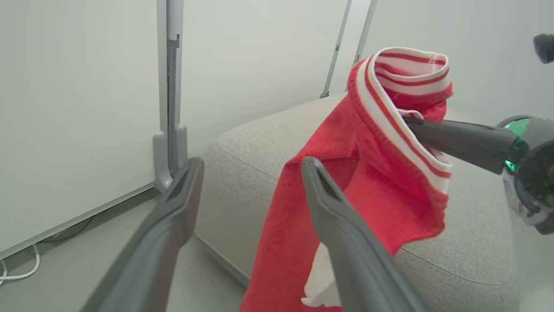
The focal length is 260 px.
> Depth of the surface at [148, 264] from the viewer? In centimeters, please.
~6.3 cm
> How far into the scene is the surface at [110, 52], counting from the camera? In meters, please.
~0.524 m
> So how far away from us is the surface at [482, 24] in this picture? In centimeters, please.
~106.9 cm
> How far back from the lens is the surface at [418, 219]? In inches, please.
~6.1 in
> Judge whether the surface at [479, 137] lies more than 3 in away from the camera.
Yes
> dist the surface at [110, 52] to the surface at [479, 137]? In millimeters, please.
~637 mm
